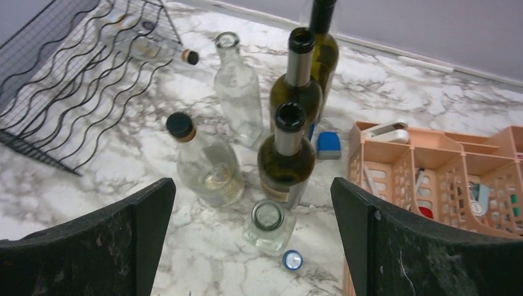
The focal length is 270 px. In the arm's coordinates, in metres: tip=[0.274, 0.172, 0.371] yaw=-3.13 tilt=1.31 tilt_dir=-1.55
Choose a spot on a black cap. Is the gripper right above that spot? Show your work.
Black cap: pixel (289, 117)
Going straight down, the gripper lands at: (262, 218)
Error right in the picture ≈ 0.026 m
Error up in the picture ≈ 0.084 m
Picture right, in the arm's axes = (cos(yaw), sin(yaw)) = (cos(-3.13), sin(-3.13)) = (-1.000, -0.012)
Picture up, in the arm's axes = (-sin(yaw), cos(yaw)) = (0.012, -1.000)
Move = error right · picture right + error up · picture up = 0.026 · (-1.000, -0.012) + 0.084 · (0.012, -1.000) = (-0.025, -0.084) m
New position = tip + move = (0.274, 0.172) + (-0.025, -0.084) = (0.249, 0.088) m
Length of the move = √((-0.025)² + (-0.084)²) = 0.088 m
Lined up (within 0.02 m)? 0.088 ≥ 0.02, so no
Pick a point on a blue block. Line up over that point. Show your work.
Blue block: pixel (327, 145)
Going straight down, the gripper lands at: (262, 218)
Error right in the picture ≈ 0.114 m
Error up in the picture ≈ 0.183 m
Picture right, in the arm's axes = (cos(yaw), sin(yaw)) = (cos(-3.13), sin(-3.13)) = (-1.000, -0.012)
Picture up, in the arm's axes = (-sin(yaw), cos(yaw)) = (0.012, -1.000)
Move = error right · picture right + error up · picture up = 0.114 · (-1.000, -0.012) + 0.183 · (0.012, -1.000) = (-0.112, -0.184) m
New position = tip + move = (0.274, 0.172) + (-0.112, -0.184) = (0.162, -0.012) m
Length of the move = √((-0.112)² + (-0.184)²) = 0.215 m
Lined up to begin with (within 0.02 m)? 0.215 ≥ 0.02, so no
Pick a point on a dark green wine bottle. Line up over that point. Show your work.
Dark green wine bottle: pixel (325, 52)
Going straight down, the gripper lands at: (262, 218)
Error right in the picture ≈ 0.087 m
Error up in the picture ≈ 0.236 m
Picture right, in the arm's axes = (cos(yaw), sin(yaw)) = (cos(-3.13), sin(-3.13)) = (-1.000, -0.012)
Picture up, in the arm's axes = (-sin(yaw), cos(yaw)) = (0.012, -1.000)
Move = error right · picture right + error up · picture up = 0.087 · (-1.000, -0.012) + 0.236 · (0.012, -1.000) = (-0.084, -0.237) m
New position = tip + move = (0.274, 0.172) + (-0.084, -0.237) = (0.190, -0.065) m
Length of the move = √((-0.084)² + (-0.237)²) = 0.251 m
Lined up to begin with (within 0.02 m)? 0.251 ≥ 0.02, so no
